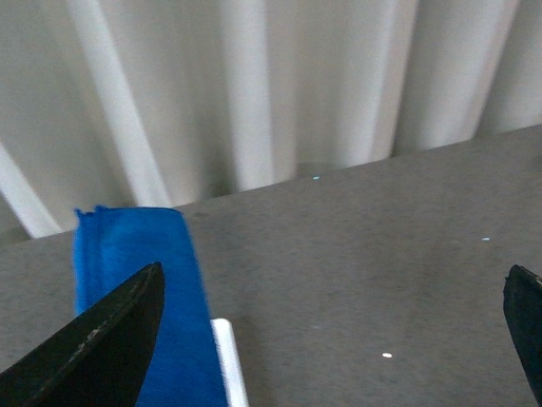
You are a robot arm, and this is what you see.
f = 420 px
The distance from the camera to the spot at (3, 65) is 41 cm.
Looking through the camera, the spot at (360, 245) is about 51 cm away.
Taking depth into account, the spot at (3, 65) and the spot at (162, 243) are 24 cm apart.
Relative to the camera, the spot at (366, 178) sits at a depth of 60 cm.
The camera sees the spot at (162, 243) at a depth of 35 cm.
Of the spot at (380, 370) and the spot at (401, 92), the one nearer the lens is the spot at (380, 370).
